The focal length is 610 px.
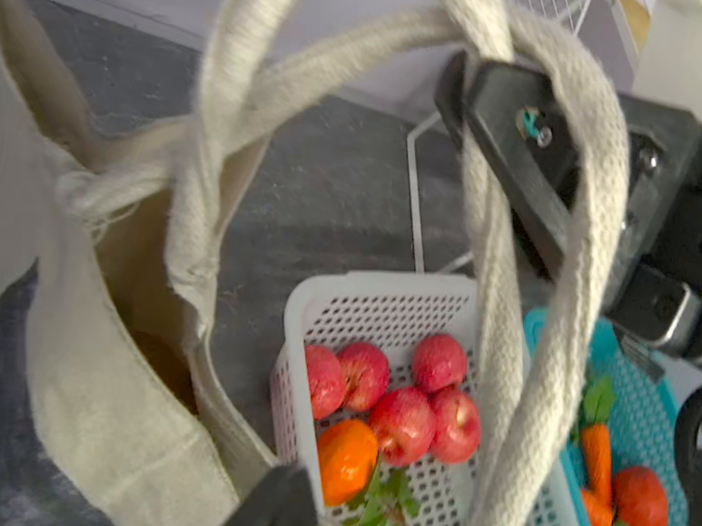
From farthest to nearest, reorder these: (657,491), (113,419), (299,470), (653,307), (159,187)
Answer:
1. (657,491)
2. (113,419)
3. (159,187)
4. (653,307)
5. (299,470)

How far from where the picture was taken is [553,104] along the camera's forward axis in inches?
6.25

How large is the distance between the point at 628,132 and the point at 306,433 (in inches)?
13.30

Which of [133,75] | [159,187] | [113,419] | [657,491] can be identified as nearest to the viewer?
[159,187]

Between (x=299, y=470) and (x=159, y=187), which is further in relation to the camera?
(x=159, y=187)

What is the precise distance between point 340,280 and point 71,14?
35.0cm

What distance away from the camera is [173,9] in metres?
0.667

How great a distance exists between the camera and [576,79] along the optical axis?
142 mm

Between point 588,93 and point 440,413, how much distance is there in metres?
0.490

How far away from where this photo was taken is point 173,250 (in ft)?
0.715

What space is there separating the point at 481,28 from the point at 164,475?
0.183 metres

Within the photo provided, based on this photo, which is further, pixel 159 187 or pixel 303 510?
pixel 159 187

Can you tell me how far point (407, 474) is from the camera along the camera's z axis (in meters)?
0.615

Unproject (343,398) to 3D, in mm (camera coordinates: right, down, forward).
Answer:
(1, 102, 552)

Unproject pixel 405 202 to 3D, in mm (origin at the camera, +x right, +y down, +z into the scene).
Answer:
(72, -72, 763)

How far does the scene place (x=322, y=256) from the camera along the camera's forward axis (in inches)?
26.07

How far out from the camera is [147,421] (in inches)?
9.46

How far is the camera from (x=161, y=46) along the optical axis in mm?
652

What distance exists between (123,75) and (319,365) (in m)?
0.317

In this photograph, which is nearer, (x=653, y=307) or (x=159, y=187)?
(x=653, y=307)

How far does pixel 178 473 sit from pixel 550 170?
16.5 centimetres

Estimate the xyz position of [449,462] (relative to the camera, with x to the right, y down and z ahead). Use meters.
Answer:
(0.100, 0.173, 0.608)

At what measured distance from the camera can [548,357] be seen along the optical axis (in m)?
0.150
